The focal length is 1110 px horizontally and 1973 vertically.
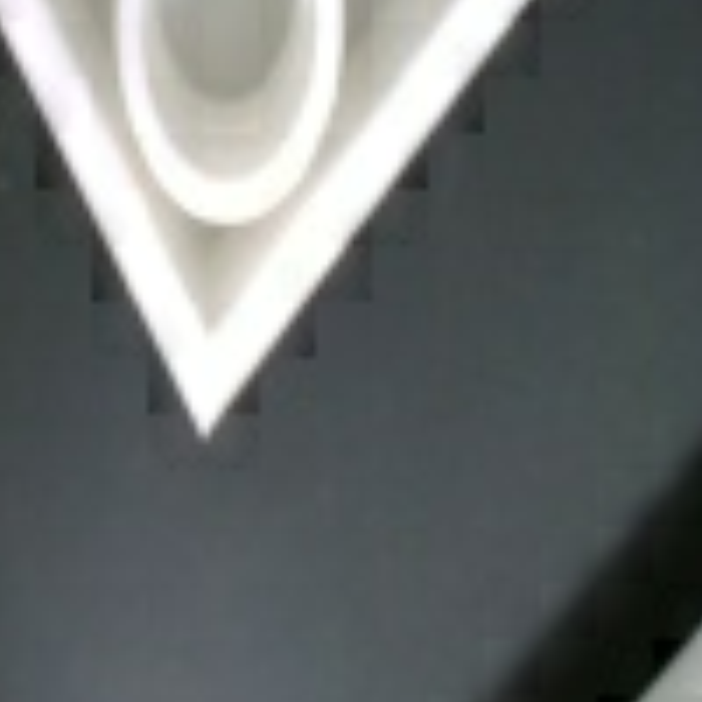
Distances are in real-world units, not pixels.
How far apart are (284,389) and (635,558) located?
6.7 centimetres

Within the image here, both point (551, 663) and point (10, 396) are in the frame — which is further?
point (551, 663)

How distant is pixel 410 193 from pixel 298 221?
3.8cm

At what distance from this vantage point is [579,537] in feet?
0.684

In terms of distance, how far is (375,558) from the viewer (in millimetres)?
203

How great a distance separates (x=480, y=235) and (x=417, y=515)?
31 millimetres

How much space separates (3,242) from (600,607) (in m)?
0.114

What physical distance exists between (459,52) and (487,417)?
0.055 meters

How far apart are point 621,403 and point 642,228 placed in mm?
18

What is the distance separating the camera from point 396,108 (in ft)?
0.515

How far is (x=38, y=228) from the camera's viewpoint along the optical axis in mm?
184

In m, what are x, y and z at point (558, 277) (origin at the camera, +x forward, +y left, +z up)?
(0.198, -0.036, 0.007)

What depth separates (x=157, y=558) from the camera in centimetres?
19.7

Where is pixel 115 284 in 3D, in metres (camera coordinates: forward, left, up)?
(0.188, 0.040, 0.006)

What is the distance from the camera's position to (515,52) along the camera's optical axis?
19.0 cm

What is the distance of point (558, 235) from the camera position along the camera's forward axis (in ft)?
0.646

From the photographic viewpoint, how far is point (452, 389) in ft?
0.655

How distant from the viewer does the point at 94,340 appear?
0.620 feet

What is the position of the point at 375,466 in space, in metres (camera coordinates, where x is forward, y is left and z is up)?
(0.200, -0.004, -0.012)
